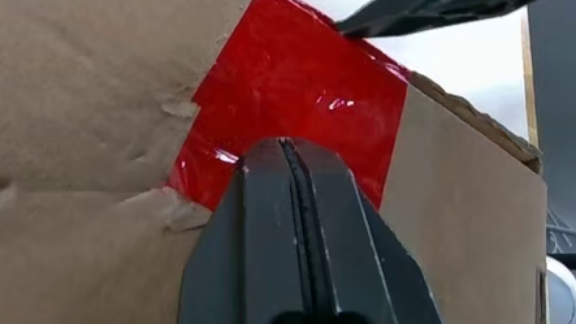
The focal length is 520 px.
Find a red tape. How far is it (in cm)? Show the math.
Position in the image: (293, 90)
Edge pixels: (204, 76), (385, 179)
Size in pixels = √((385 - 204)² + (179 - 76)²) = 208 px
Real size ≈ 4.8 cm
Depth = focal length · real size / size in pixels = 520 · 4.8 / 208 = 12.0 cm
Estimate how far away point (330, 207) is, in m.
0.068
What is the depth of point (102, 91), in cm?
9.4
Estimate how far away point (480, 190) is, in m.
0.132
